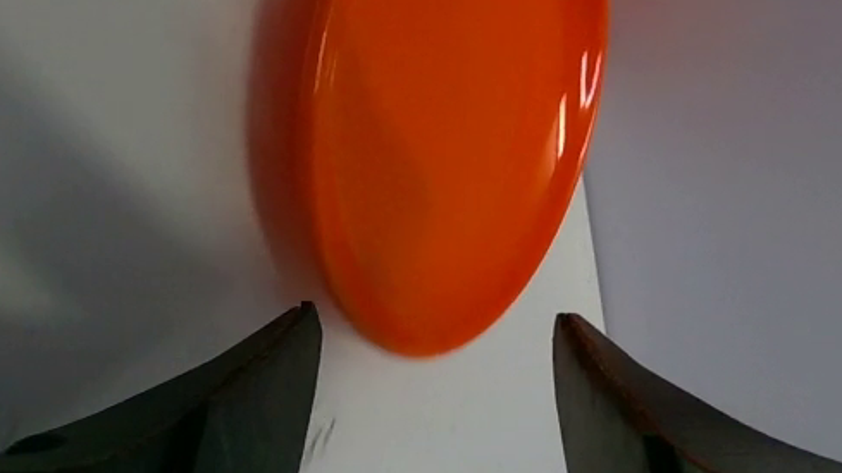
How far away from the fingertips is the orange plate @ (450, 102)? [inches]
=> 2.6 inches.
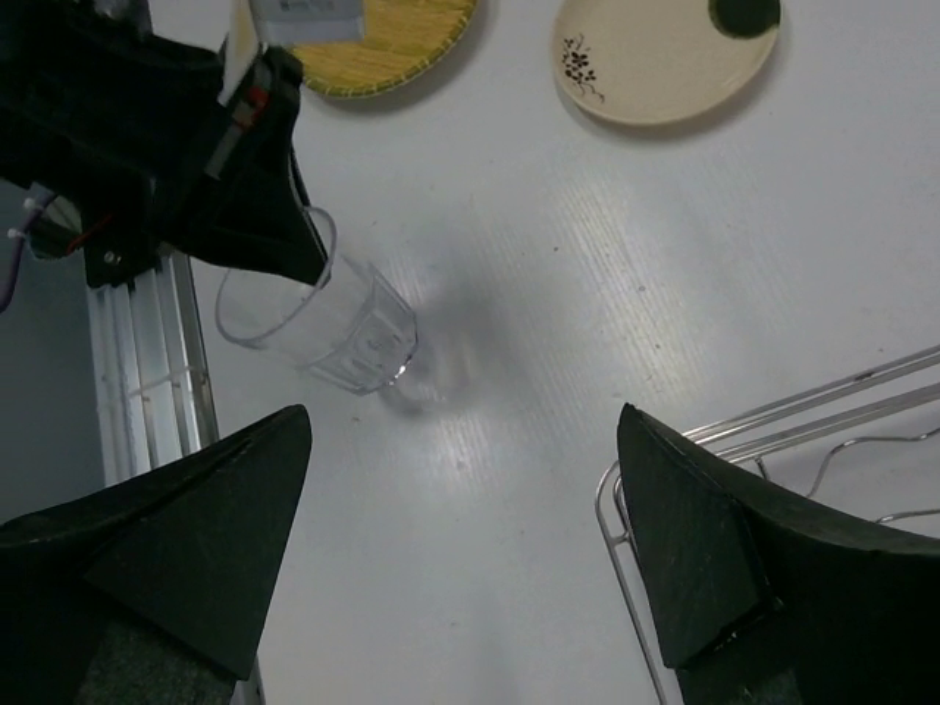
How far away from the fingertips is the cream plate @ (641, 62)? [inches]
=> 14.2 inches.
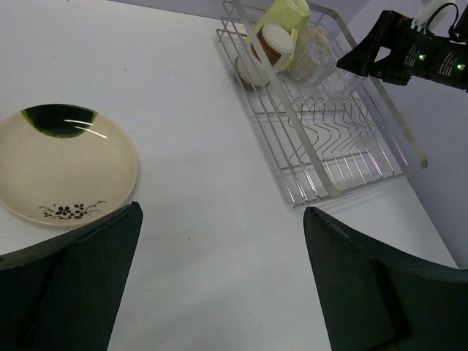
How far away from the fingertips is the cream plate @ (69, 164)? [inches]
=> 10.4 inches.
